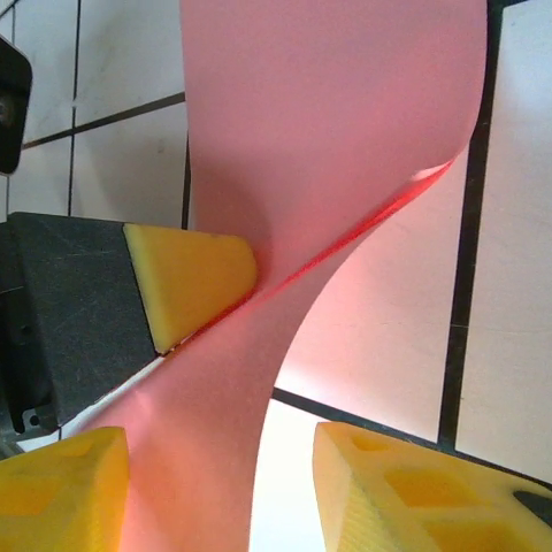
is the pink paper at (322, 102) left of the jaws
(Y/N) N
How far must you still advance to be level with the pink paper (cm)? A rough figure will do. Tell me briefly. 7 cm forward.
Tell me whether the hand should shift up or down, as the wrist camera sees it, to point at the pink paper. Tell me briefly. Go up.
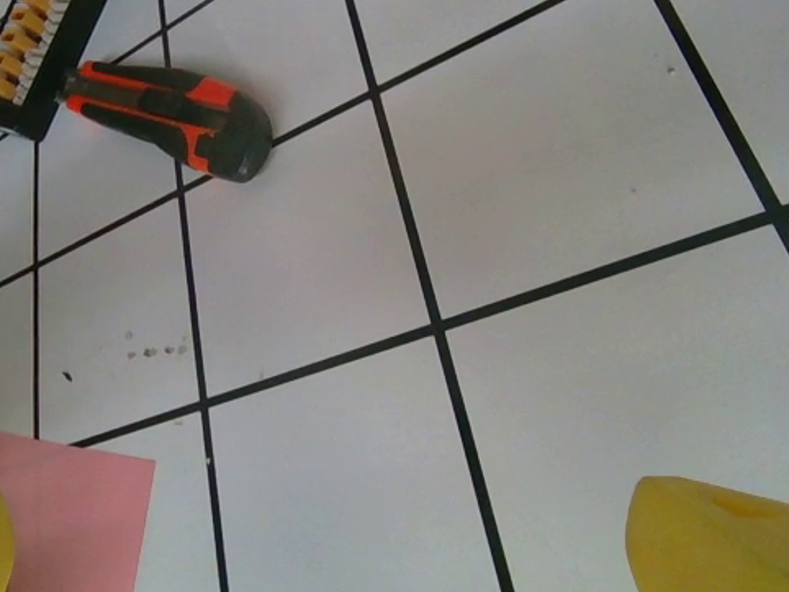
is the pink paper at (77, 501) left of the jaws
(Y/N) Y
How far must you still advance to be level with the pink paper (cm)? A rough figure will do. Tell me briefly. 14 cm forward.
